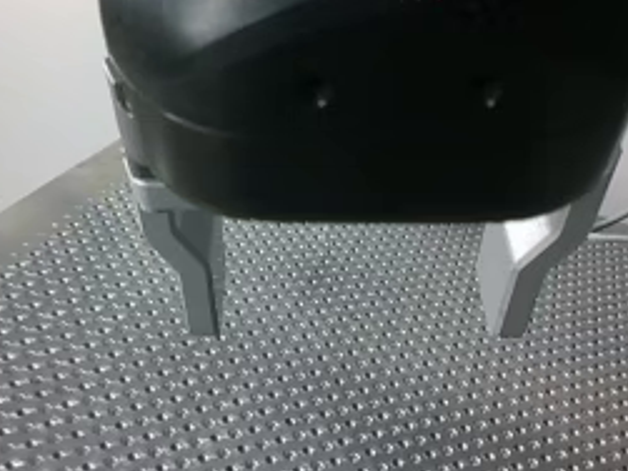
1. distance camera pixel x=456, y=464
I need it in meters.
0.530 meters
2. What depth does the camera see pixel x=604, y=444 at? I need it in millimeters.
578 millimeters
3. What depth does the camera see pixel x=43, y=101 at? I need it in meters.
1.651 meters
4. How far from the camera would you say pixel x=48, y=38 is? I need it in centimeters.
157.8 centimeters
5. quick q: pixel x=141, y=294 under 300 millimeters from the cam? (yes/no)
no
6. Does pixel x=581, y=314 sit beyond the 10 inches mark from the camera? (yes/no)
yes
